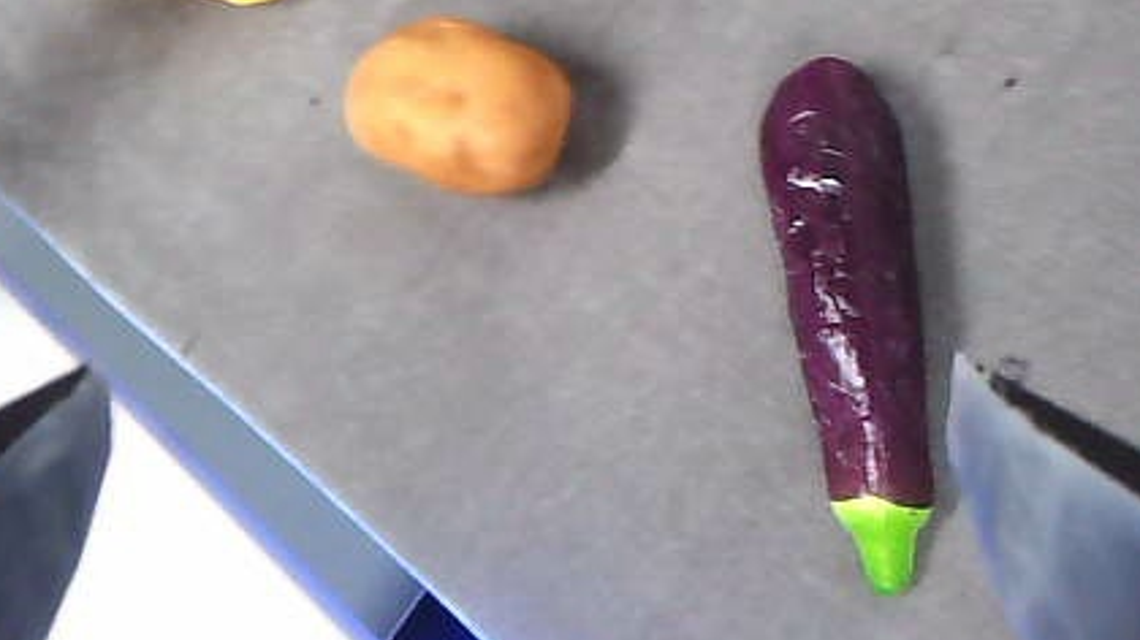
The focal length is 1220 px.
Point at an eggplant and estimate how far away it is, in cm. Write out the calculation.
Pixel: (831, 134)
Edges: (816, 61), (904, 586)
Size in pixels = sqrt((904 - 816)^2 + (586 - 61)^2) = 532 px
Real size: about 16.5 cm
Depth = focal length * real size / size in pixels = 1220 * 16.5 / 532 = 37.8 cm
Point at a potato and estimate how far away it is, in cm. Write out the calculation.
Pixel: (462, 107)
Edges: (359, 62), (559, 147)
Size in pixels = sqrt((559 - 359)^2 + (147 - 62)^2) = 217 px
Real size: about 8.4 cm
Depth = focal length * real size / size in pixels = 1220 * 8.4 / 217 = 47.2 cm
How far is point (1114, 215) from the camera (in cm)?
38.9
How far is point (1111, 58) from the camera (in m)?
0.406
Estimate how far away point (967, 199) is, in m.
0.408
